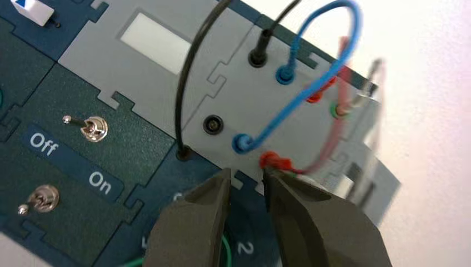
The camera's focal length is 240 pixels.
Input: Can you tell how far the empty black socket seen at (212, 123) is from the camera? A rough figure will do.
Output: 0.16 m from the camera.
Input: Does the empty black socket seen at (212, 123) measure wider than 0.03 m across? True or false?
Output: False.
